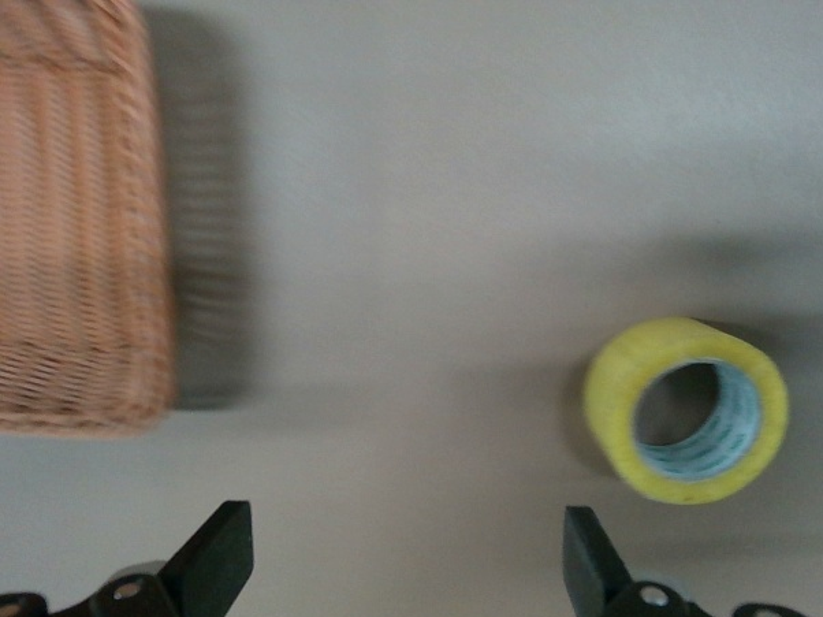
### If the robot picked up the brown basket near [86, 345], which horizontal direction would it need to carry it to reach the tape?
Right

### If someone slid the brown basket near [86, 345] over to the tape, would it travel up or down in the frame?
Down

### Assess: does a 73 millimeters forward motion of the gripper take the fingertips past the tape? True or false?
False

